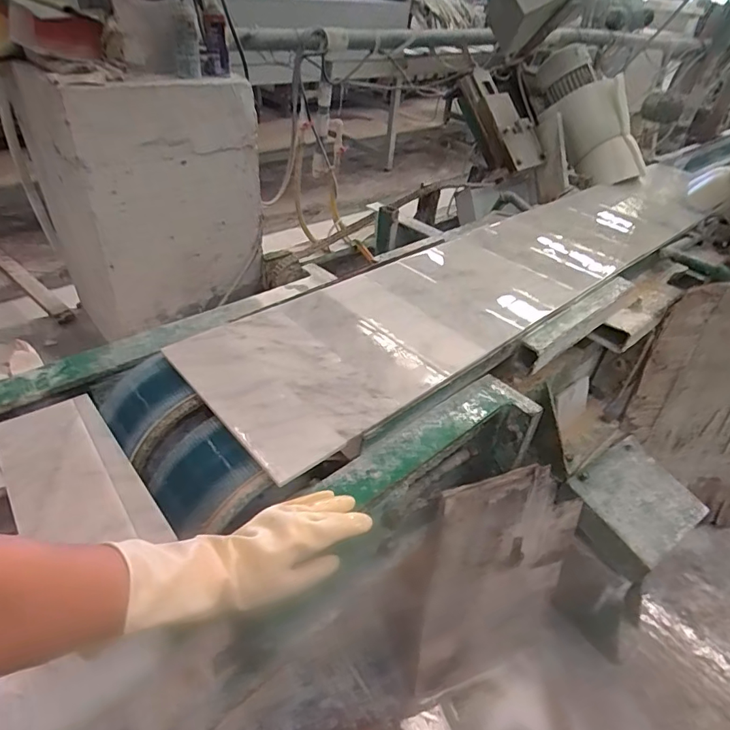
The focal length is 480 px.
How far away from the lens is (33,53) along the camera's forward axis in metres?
1.210

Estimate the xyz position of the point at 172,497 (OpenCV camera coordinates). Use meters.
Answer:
(-0.233, 0.161, 0.583)

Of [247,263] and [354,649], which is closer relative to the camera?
[354,649]

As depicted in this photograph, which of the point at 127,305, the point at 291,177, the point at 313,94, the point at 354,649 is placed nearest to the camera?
the point at 354,649

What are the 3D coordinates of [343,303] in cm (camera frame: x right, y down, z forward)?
(-3.8, -10.8, 85.3)

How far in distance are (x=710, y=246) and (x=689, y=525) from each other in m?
0.686

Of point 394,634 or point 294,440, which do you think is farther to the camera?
point 394,634

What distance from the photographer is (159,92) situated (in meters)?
1.208

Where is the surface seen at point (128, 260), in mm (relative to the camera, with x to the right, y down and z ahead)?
(-738, -327, 1502)

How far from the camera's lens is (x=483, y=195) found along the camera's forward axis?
1441 mm

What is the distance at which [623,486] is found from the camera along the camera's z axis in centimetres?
103.8

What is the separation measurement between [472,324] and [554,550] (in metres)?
0.472

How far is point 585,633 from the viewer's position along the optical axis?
1.088m

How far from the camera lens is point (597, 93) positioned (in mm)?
1309

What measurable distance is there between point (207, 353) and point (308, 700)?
31.33 inches

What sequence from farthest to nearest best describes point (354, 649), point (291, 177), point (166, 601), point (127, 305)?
point (291, 177) > point (127, 305) > point (354, 649) > point (166, 601)

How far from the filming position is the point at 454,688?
1.026 metres

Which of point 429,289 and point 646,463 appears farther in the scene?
point 646,463

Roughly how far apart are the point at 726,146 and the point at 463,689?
1.999 metres

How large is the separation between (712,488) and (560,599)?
1.941ft

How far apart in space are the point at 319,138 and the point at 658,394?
1.697 metres

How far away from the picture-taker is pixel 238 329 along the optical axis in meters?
0.753

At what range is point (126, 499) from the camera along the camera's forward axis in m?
0.578
